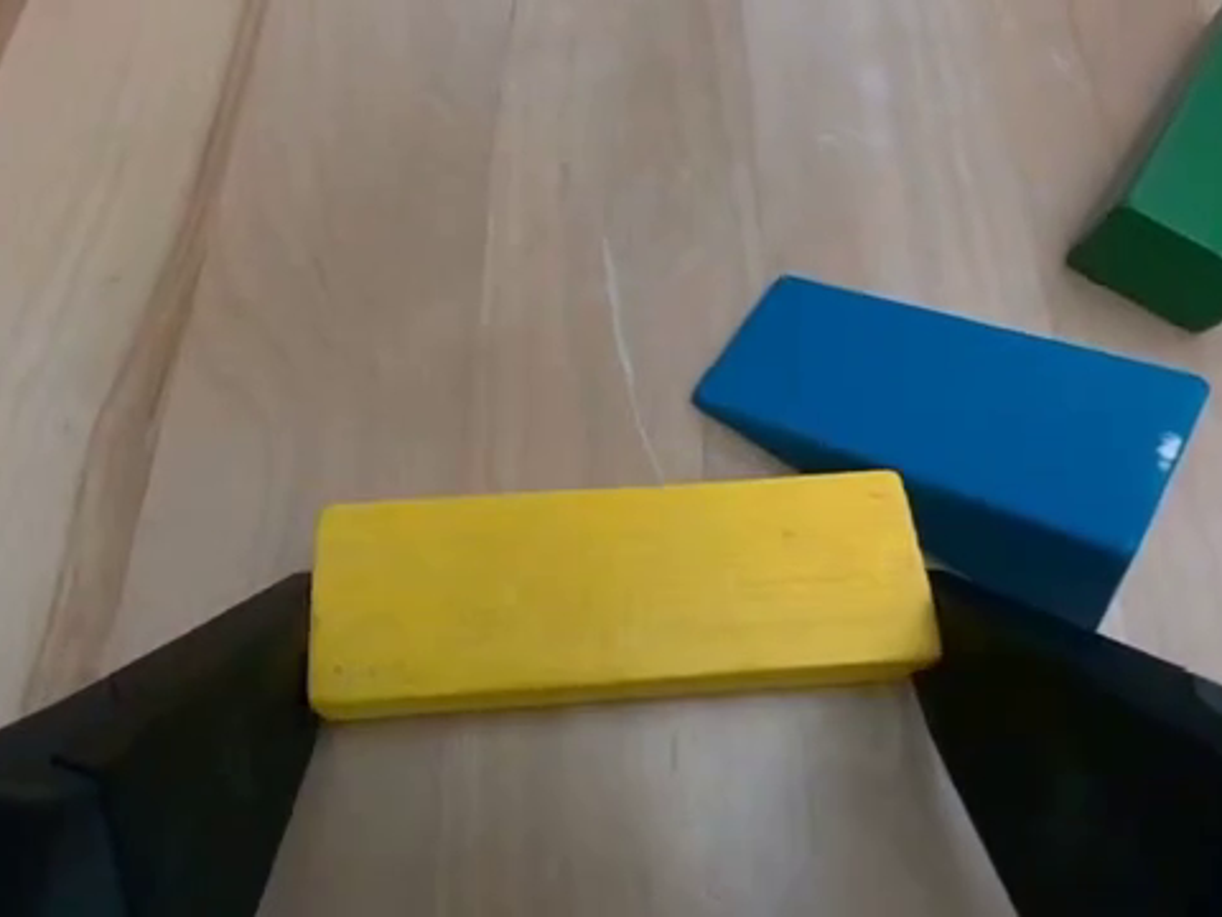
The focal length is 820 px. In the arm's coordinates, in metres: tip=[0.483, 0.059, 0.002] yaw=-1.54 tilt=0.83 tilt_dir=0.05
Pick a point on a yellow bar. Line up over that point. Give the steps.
Yellow bar: pixel (614, 592)
Where the gripper would land: (621, 601)
Error right in the image ~ -0.002 m
Error up in the image ~ -0.003 m
Image right, in the arm's axes = (cos(yaw), sin(yaw)) = (cos(-1.54), sin(-1.54)) = (0.031, -1.000)
Image up, in the arm's axes = (-sin(yaw), cos(yaw)) = (1.000, 0.031)
Move = error right * image right + error up * image up = -0.002 * (0.031, -1.000) + (-0.003) * (1.000, 0.031) = (-0.003, 0.002) m
Goal = tip + move = (0.483, 0.059) + (-0.003, 0.002) = (0.480, 0.061) m
Distance to move = sqrt((-0.003)**2 + 0.002**2) = 0.004 m
Lined up already (within 0.02 m)? 0.004 < 0.02, so yes
